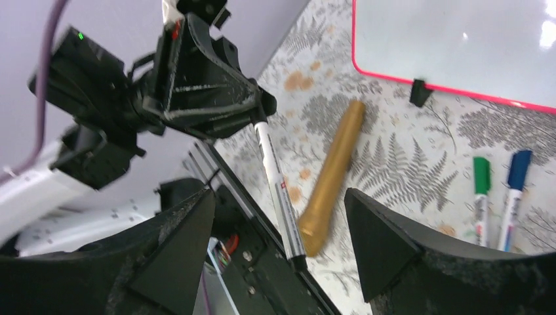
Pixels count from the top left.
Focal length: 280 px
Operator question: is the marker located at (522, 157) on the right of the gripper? Yes
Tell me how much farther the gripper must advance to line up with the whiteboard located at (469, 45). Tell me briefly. Roughly 20.0 centimeters ahead of the tips.
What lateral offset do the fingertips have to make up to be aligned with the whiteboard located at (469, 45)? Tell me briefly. Probably 19.9 centimeters to the right.
